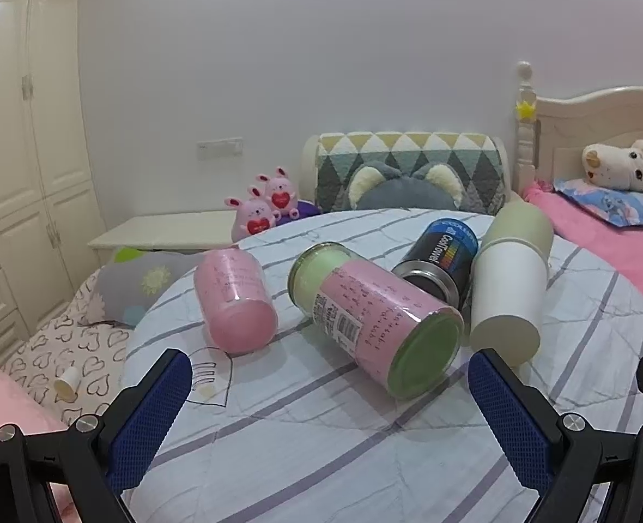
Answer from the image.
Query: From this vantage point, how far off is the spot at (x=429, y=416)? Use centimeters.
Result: About 18.5 cm.
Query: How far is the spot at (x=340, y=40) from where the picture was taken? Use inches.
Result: Approximately 42.7 in.
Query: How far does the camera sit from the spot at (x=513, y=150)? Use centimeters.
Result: About 112.2 cm from the camera.
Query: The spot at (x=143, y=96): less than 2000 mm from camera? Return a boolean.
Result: True
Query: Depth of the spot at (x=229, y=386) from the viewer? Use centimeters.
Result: I'd say 22.0 cm.
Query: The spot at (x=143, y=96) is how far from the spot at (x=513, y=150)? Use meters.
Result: approx 1.701 m
